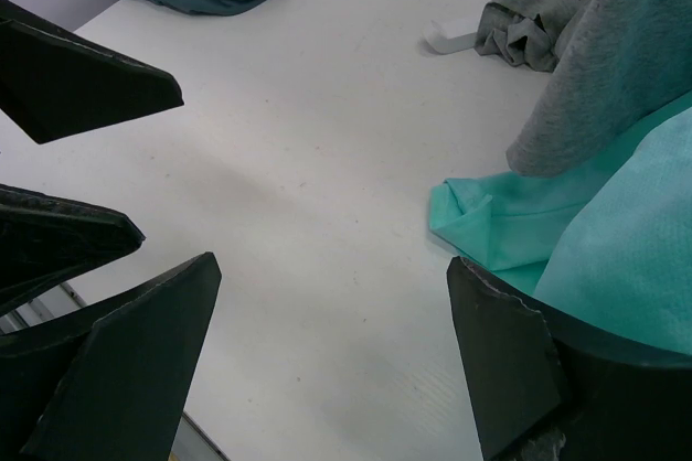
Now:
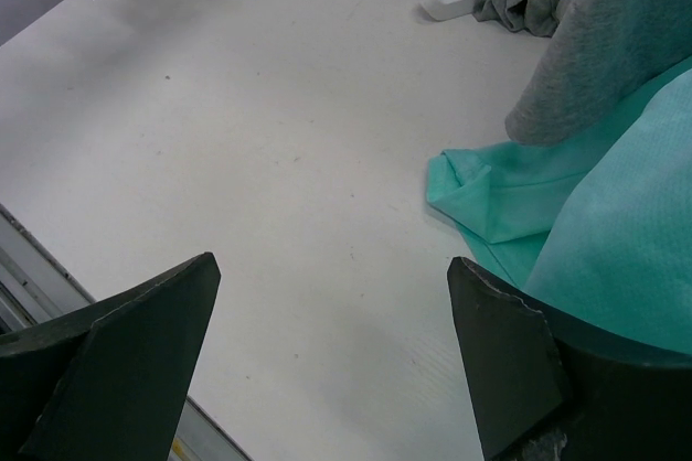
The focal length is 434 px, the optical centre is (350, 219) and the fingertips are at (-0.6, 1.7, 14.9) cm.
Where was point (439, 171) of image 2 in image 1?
[442, 199]
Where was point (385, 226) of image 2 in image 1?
[388, 252]
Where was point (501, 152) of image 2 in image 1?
[502, 182]
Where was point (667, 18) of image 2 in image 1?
[659, 60]
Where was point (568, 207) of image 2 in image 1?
[565, 239]
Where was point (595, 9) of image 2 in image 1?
[591, 52]
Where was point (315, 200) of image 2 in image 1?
[319, 225]
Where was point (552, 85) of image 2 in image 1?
[551, 121]
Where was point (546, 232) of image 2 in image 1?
[545, 261]
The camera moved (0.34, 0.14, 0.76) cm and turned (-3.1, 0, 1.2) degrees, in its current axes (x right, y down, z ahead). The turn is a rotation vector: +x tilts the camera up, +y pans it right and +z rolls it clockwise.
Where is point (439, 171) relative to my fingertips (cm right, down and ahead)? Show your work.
In image 1: (442, 199)
Lens distortion: small
With the camera's turn undone = (442, 199) rotated by (3.1, 0, -1.2) degrees = (442, 173)
Shift in x = 442 - 439 = 3 px, too small to triangulate
Depth by eye ≈ 35.3 cm
Right of the camera = (x - centre x) · depth / focal length = (439 - 350) · 35.3 / 434 = 7.2 cm
Down from the camera = (y - centre y) · depth / focal length = (171 - 219) · 35.3 / 434 = -3.9 cm
Offset = (right, down, depth) - fingertips = (7.2, -3.9, 35.3) - (-0.6, 1.7, 14.9) = (7.8, -5.6, 20.4) cm
Between the fingers? no
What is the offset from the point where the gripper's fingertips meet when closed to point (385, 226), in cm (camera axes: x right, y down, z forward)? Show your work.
In image 1: (388, 252)
Lens distortion: small
With the camera's turn undone = (388, 252) rotated by (3.1, 0, -1.2) degrees = (388, 228)
Shift in x = 388 - 385 = 3 px, too small to triangulate
Depth by eye ≈ 35.5 cm
Right of the camera = (x - centre x) · depth / focal length = (385 - 350) · 35.5 / 434 = 2.9 cm
Down from the camera = (y - centre y) · depth / focal length = (226 - 219) · 35.5 / 434 = 0.6 cm
Offset = (right, down, depth) - fingertips = (2.9, 0.6, 35.5) - (-0.6, 1.7, 14.9) = (3.5, -1.1, 20.6) cm
Between the fingers? no
